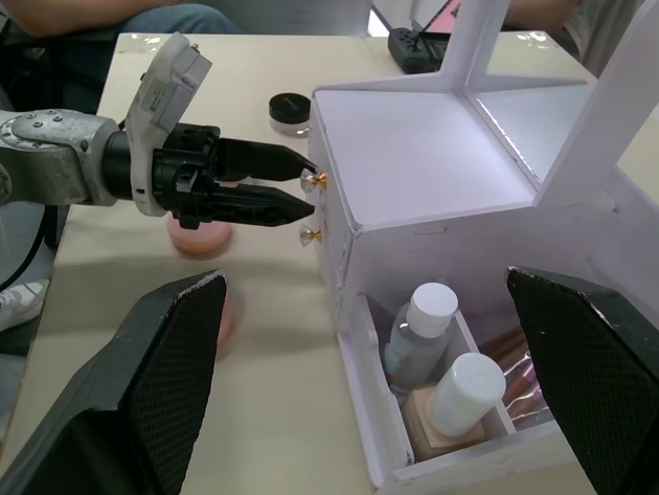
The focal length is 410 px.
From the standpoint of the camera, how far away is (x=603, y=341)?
69mm

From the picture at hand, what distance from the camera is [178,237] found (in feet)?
1.160

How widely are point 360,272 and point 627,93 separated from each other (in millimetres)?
160

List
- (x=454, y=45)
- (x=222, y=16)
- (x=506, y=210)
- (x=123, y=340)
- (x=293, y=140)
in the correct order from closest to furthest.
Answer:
(x=123, y=340) < (x=506, y=210) < (x=454, y=45) < (x=293, y=140) < (x=222, y=16)

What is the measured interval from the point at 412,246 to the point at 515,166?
0.095 m

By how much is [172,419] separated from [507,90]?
37.0 cm

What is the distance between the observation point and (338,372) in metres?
0.299

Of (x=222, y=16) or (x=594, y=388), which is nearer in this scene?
(x=594, y=388)

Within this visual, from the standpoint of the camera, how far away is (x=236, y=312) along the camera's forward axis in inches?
12.76

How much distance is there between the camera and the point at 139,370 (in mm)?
61

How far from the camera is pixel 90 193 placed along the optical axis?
0.277 m

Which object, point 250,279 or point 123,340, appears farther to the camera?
point 250,279

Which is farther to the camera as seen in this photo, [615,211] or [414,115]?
[414,115]

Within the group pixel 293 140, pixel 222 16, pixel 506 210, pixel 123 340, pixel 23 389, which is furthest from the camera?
pixel 222 16

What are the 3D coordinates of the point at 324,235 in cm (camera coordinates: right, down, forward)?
(-0.3, -0.9, 31.7)

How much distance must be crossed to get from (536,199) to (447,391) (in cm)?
12.5

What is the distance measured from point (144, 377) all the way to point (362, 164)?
22.4 centimetres

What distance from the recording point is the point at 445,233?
0.789 feet

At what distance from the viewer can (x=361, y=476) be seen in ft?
0.838

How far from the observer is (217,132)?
28.7 centimetres

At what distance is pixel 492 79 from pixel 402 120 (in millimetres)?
103

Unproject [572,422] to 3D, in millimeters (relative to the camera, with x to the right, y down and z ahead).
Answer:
(46, 33, 78)

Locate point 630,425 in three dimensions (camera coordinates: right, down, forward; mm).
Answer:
(47, 28, 63)
